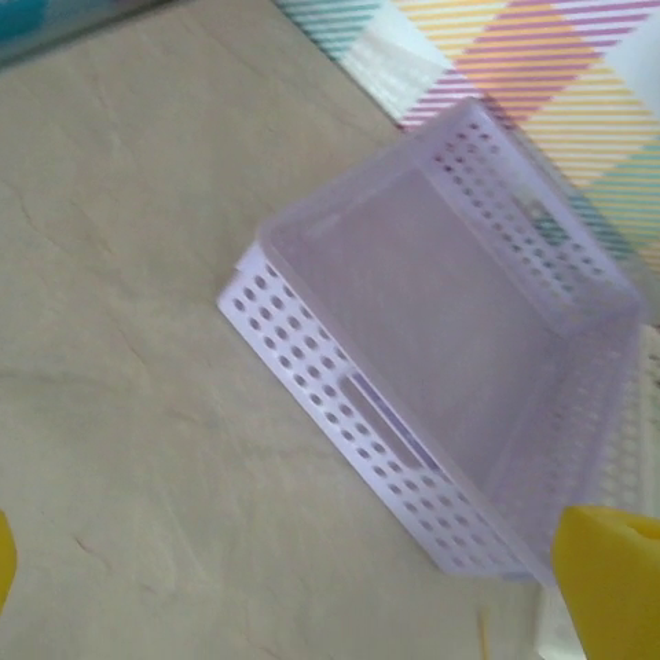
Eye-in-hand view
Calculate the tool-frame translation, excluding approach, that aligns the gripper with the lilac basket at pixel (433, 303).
right by 13.3 cm, down by 10.9 cm
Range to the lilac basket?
about 46.3 cm
